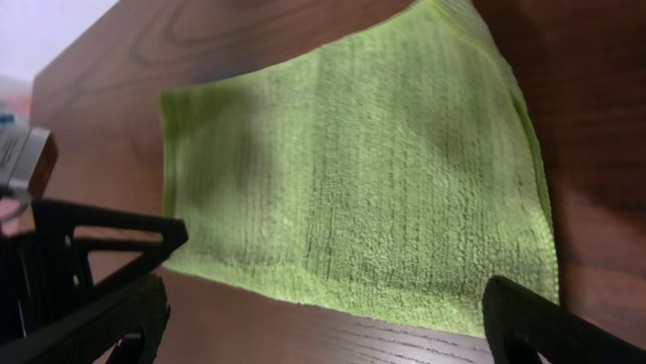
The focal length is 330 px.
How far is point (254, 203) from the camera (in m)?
0.251
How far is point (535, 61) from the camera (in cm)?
14.8
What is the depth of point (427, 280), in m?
0.162
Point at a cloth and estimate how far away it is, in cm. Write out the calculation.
Location: (355, 187)
Opposite edges: (355, 33), (362, 315)
Apparent size = sqrt((362 - 355)**2 + (315 - 33)**2) = 282 px
Real size ~ 16.9 cm
Depth = focal length * real size / apparent size = 330 * 16.9 / 282 = 19.8 cm
